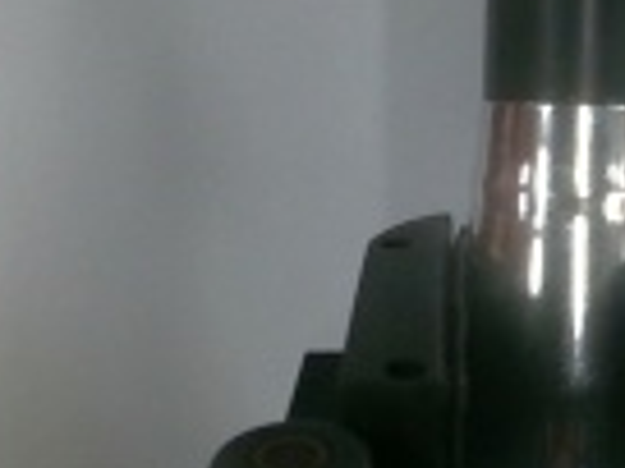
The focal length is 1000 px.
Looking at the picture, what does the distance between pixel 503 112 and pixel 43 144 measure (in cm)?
9.7

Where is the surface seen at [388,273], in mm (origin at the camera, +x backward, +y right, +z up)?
(-90, 7, -3)

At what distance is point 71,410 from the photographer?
16.3 centimetres

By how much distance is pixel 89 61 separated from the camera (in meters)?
0.156

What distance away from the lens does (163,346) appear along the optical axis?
0.159 meters

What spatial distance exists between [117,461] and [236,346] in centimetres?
2.7

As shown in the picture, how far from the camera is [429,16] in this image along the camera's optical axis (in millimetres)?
147

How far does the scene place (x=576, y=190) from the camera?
0.251 feet

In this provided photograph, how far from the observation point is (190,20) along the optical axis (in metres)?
0.153

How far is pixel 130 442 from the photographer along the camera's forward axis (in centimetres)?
16.2

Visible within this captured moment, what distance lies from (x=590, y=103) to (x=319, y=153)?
0.080m

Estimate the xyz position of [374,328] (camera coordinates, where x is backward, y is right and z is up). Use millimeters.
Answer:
(-80, 5, -8)

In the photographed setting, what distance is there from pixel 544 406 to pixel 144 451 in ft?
0.304

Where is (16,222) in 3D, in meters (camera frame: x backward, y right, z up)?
(-0.161, -0.044, 0.002)

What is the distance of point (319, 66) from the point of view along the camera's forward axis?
0.494 feet

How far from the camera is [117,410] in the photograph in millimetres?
162

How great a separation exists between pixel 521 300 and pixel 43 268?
3.87 inches
